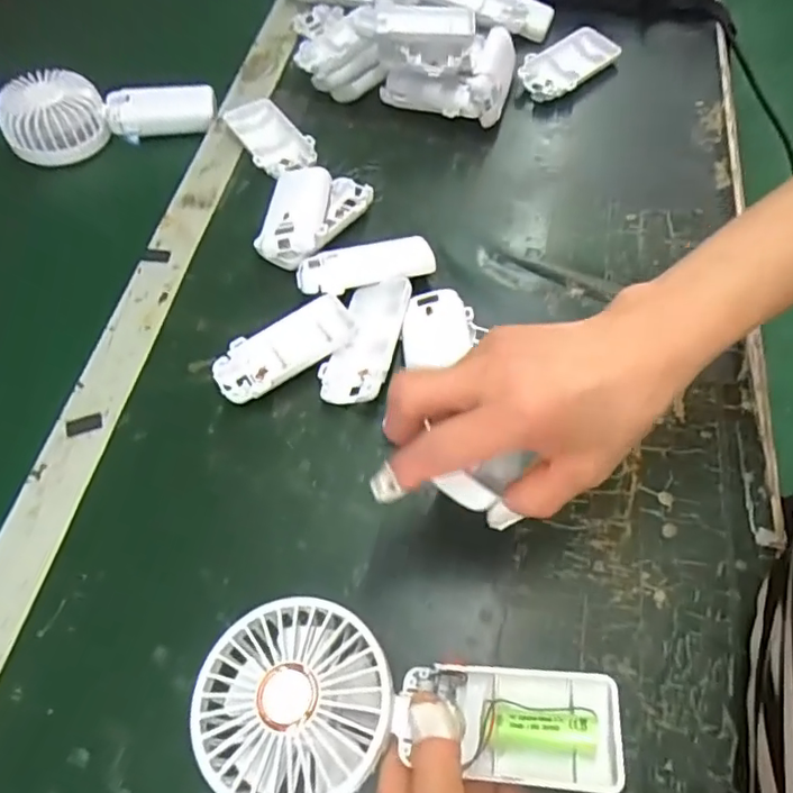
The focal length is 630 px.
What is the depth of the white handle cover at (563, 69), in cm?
55.3
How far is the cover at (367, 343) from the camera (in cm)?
40.5
